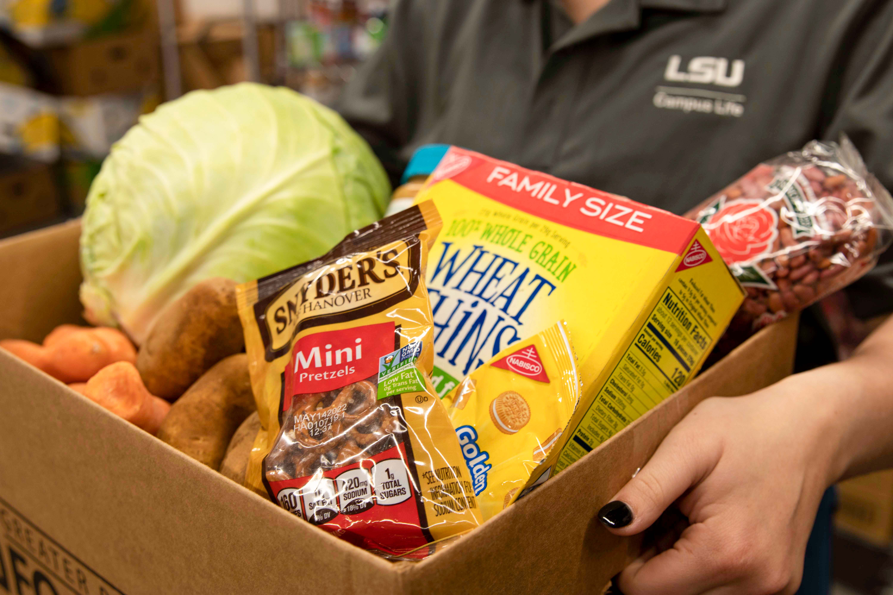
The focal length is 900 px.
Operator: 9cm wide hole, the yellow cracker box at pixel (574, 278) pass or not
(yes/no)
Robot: No
